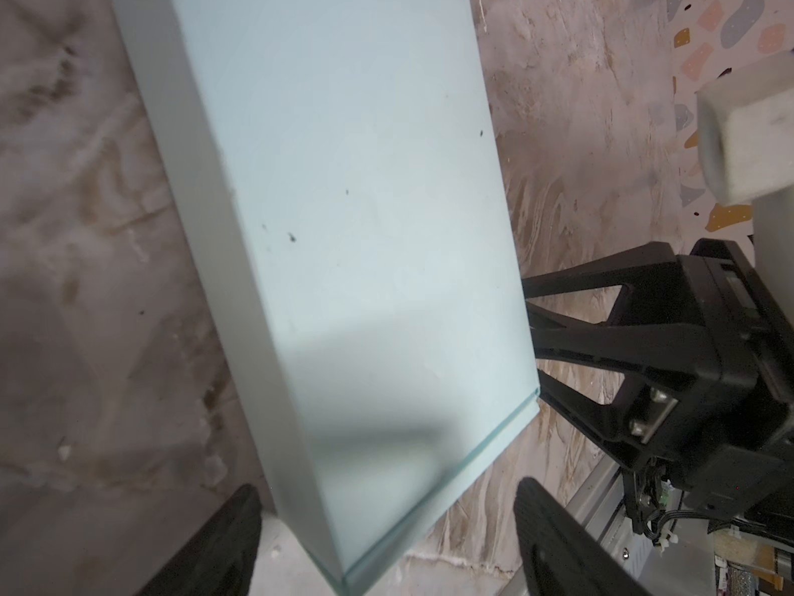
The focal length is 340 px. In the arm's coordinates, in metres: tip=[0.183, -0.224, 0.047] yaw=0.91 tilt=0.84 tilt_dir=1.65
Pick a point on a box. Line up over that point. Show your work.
Box: pixel (354, 229)
Spot straight below the gripper: (384, 506)
Gap right in the picture ≈ -0.013 m
Gap up in the picture ≈ 0.070 m
Picture right, in the arm's axes = (cos(yaw), sin(yaw)) = (cos(0.91), sin(0.91)) = (0.614, 0.790)
Picture up, in the arm's axes = (-sin(yaw), cos(yaw)) = (-0.790, 0.614)
Move = gap right × picture right + gap up × picture up = -0.013 × (0.614, 0.790) + 0.070 × (-0.790, 0.614) = (-0.063, 0.033) m
Target = tip + move = (0.183, -0.224) + (-0.063, 0.033) = (0.120, -0.191) m
Length of the move = √((-0.063)² + 0.033²) = 0.071 m
Lined up to begin with (within 0.02 m)? 0.071 ≥ 0.02, so no
